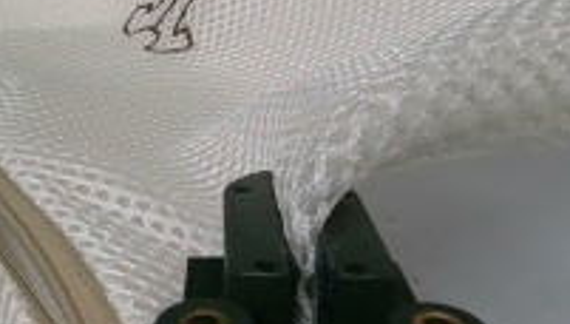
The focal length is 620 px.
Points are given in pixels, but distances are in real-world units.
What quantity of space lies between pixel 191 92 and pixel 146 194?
0.085m

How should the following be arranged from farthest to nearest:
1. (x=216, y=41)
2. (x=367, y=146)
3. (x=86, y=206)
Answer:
(x=216, y=41) → (x=86, y=206) → (x=367, y=146)

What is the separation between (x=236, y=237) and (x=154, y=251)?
3.4 centimetres

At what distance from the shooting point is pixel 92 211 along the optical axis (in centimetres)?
12.2

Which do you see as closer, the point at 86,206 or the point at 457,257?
the point at 86,206

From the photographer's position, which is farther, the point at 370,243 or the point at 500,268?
the point at 500,268

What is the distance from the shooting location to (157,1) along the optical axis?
246 mm

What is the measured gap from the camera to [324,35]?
0.216m

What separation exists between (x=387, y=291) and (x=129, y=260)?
0.055 m

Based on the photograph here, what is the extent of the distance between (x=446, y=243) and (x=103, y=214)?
104 millimetres

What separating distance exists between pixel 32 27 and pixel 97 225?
0.556 ft

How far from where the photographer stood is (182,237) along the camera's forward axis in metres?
0.118

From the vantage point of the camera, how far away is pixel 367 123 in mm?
102

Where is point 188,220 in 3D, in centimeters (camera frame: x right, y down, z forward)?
(-2.0, 1.2, 12.2)

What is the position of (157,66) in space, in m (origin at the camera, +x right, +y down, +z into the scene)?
(-0.046, -0.034, 0.223)

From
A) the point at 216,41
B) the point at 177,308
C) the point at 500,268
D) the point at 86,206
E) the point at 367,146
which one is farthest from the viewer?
the point at 216,41

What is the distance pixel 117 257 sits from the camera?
0.370 feet

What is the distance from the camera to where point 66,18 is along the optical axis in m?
0.257

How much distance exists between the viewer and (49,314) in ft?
0.347

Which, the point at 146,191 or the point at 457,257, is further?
the point at 457,257

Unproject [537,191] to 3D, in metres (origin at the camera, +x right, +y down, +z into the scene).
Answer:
(0.074, 0.009, 0.189)

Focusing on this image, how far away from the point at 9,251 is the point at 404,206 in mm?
118

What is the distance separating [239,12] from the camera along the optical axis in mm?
228
